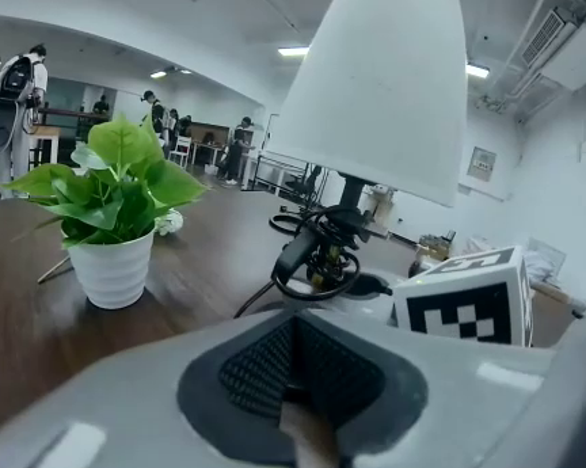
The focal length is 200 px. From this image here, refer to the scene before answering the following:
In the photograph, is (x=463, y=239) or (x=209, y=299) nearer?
(x=209, y=299)

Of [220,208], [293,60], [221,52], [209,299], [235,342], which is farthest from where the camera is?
[293,60]

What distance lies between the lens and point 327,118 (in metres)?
0.101

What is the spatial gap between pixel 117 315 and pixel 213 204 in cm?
49.7

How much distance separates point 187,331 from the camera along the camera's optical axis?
0.208 meters

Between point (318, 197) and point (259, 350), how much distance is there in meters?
4.181

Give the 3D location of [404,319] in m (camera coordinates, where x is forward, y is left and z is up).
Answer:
(0.099, -0.059, -0.047)

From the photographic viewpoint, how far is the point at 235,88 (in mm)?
3466

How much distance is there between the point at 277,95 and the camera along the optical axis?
4.047m

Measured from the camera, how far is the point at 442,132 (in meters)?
0.096

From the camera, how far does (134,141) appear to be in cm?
12.8

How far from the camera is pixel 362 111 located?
0.310ft

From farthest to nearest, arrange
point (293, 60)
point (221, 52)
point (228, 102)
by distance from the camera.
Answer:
point (228, 102) → point (293, 60) → point (221, 52)

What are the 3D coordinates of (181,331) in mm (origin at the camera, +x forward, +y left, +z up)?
(205, 124, -112)

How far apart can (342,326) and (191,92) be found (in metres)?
5.633

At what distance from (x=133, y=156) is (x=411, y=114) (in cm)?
21.1

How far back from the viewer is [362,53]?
0.295ft

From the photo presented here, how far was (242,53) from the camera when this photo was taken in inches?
121.87

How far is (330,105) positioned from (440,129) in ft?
0.222

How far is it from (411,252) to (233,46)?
4.546 metres

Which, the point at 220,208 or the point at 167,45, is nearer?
the point at 220,208

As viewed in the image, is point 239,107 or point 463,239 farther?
point 239,107

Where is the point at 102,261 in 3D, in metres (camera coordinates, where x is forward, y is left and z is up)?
(0.155, 0.183, -0.031)
